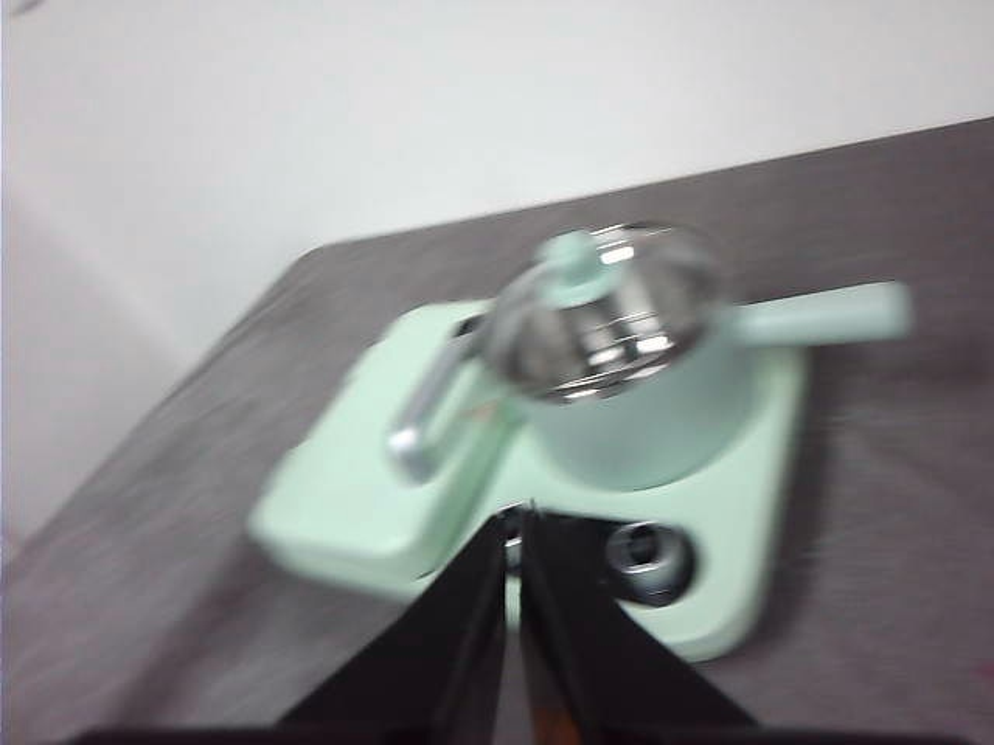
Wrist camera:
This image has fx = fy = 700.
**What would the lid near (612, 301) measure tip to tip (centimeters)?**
It measures roughly 15.4 centimeters.

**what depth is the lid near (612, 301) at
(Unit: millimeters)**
I'd say 417 millimeters.

